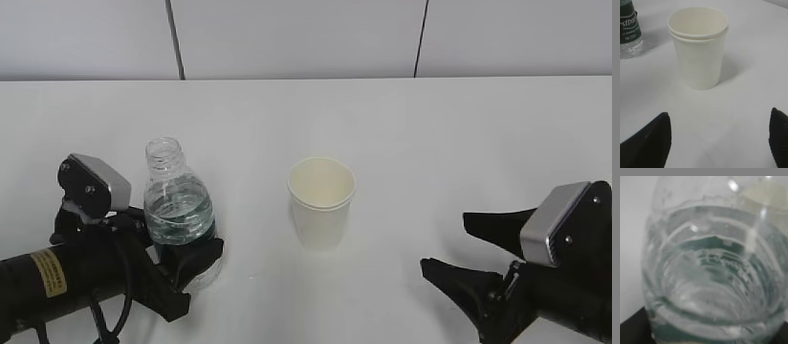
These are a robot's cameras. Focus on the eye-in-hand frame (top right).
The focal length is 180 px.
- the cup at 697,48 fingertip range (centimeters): 10.4
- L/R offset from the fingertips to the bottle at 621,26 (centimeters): 13.7 left
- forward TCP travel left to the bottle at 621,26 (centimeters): 18.0
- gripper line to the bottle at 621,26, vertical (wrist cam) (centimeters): 3.7 up
